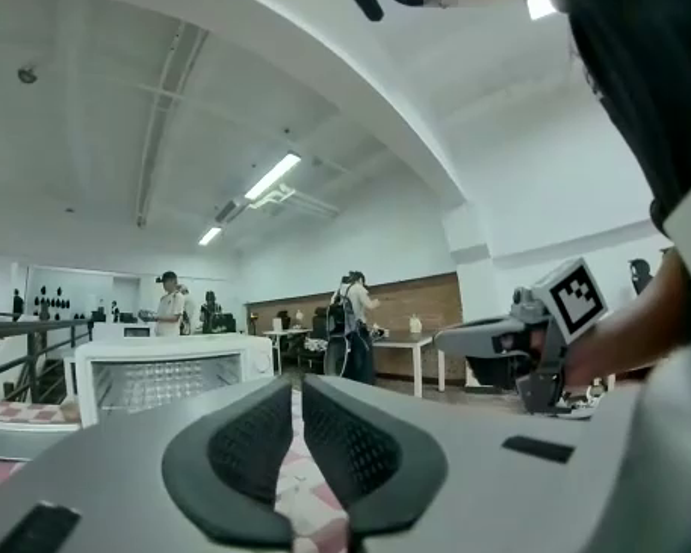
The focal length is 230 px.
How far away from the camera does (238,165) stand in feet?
10.026

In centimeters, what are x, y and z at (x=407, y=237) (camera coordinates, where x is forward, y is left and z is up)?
(325.0, -88.8, 54.2)

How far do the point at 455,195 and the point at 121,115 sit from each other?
4.047 meters

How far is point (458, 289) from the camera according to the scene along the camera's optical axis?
2.832 metres

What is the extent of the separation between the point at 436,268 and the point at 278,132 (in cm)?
273.2

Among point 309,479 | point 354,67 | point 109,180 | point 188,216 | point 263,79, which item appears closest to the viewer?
point 309,479

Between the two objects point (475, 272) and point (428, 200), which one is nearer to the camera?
point (475, 272)

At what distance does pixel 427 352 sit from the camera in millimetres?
2962

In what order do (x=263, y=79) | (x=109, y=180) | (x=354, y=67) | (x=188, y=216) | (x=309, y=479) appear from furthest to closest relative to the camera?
(x=188, y=216) > (x=109, y=180) > (x=263, y=79) > (x=354, y=67) > (x=309, y=479)

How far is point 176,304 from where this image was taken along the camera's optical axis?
2.258 metres

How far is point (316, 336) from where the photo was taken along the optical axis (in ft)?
12.372

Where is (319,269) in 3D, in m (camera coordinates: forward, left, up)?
(4.148, 0.465, 0.126)

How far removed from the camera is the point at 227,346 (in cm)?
45.8

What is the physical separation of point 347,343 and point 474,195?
2244mm

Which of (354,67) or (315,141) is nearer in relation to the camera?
(354,67)

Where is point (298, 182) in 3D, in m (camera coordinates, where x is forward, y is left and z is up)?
(3.509, 0.733, 1.564)

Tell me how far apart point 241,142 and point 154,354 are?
321.7 centimetres

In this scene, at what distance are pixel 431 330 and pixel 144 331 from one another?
3.386 meters

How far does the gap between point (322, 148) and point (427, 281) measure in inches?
91.59

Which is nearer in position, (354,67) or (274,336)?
(354,67)

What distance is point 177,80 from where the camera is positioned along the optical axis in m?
1.452

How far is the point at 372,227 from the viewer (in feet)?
11.762

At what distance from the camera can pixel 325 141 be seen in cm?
280.8
